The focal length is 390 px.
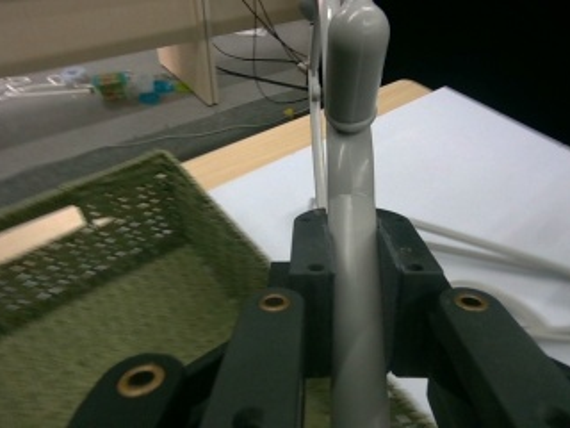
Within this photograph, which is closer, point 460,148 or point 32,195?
point 460,148

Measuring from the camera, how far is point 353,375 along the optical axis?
0.264 feet

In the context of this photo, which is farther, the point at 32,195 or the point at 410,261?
the point at 32,195

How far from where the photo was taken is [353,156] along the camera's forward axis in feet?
0.381

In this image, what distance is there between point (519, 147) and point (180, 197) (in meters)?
0.552

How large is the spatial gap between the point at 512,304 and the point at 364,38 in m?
0.418

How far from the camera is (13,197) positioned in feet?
4.826

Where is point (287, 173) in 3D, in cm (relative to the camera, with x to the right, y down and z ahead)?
(0.5, -5.7, 55.5)

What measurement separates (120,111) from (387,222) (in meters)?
2.007

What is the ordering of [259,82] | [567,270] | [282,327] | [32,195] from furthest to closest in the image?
[259,82]
[32,195]
[567,270]
[282,327]

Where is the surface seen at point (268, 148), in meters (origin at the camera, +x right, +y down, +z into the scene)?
(-0.026, -0.104, 0.625)

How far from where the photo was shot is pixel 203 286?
0.415 m

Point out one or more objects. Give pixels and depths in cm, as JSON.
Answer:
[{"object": "basket", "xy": [73, 268], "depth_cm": 39.9}]

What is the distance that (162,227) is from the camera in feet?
1.437

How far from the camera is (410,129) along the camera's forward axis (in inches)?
25.37

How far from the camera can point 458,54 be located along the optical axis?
1.200m

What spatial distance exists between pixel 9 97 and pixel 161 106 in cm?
71.5

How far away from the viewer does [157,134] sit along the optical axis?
1753 mm
